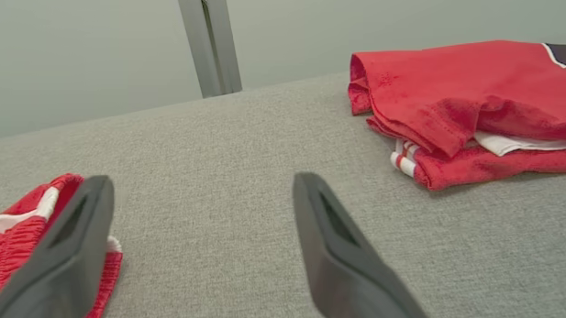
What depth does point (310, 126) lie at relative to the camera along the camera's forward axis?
399 millimetres

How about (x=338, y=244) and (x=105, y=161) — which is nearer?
(x=338, y=244)

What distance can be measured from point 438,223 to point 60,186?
0.218m

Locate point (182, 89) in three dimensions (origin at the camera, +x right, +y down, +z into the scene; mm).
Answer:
(-178, -125, 798)

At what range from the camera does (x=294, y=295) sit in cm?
25.3

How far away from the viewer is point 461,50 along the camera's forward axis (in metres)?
0.418

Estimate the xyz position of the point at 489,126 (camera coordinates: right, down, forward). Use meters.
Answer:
(0.127, -0.021, 0.315)

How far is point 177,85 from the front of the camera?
2.610 ft

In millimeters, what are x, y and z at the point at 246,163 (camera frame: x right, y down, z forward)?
(-28, 4, 359)

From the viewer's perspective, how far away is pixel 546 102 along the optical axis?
0.336 m

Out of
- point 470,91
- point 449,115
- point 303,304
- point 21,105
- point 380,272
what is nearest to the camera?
point 380,272

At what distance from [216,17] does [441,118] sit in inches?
20.38

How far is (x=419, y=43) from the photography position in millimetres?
801

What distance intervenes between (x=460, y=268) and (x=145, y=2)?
0.631 m

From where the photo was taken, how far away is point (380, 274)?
8.6cm

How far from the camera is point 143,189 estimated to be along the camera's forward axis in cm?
34.6

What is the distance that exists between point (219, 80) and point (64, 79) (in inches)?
11.06

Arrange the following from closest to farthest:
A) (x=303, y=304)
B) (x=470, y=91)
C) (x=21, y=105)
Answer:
1. (x=303, y=304)
2. (x=470, y=91)
3. (x=21, y=105)

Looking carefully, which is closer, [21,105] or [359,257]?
[359,257]

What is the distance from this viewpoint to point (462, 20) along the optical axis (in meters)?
0.790

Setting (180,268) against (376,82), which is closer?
(180,268)

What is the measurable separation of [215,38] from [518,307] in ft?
2.054

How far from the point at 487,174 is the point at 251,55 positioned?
21.12 inches
